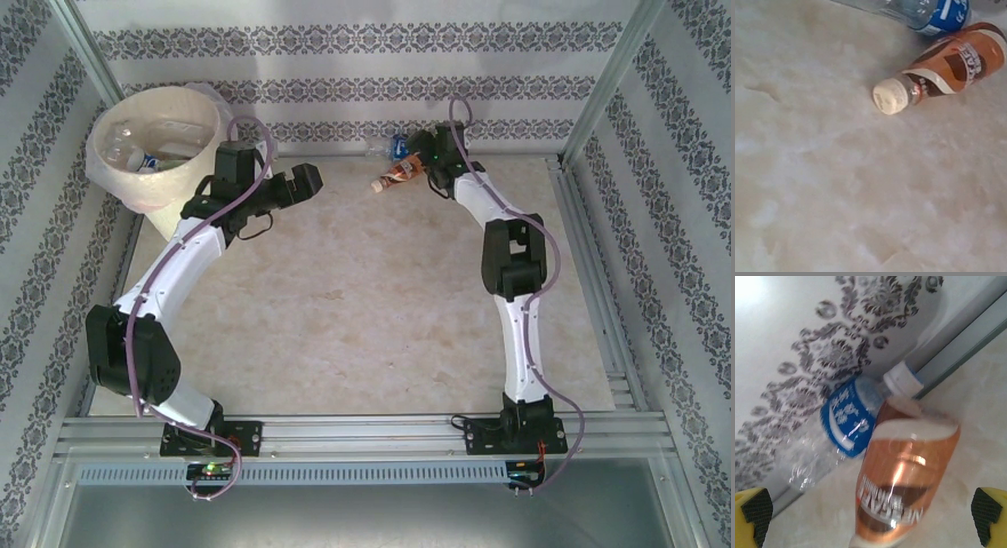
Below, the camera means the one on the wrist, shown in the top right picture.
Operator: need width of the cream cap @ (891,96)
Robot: I'd estimate 1.3 inches.
